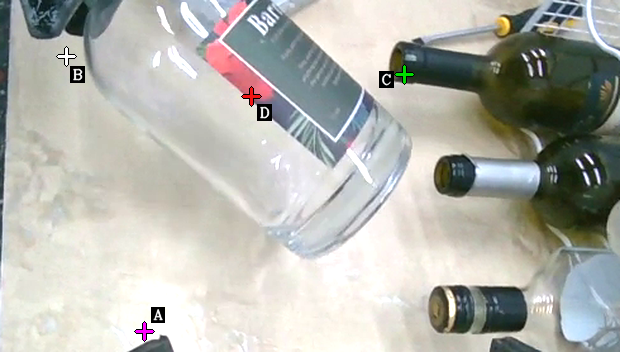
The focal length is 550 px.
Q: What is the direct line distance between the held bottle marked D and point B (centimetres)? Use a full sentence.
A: A straight line from the held bottle marked D to point B would be 20.6 centimeters long.
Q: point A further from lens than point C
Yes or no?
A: no
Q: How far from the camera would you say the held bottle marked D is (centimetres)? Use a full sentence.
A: The depth of the held bottle marked D is 25.2 centimeters.
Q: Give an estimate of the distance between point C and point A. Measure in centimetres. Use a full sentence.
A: The Euclidean distance from point C to point A measures 24.6 centimeters.
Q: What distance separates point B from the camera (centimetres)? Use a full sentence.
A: From the lens, point B is about 39.4 centimeters away.
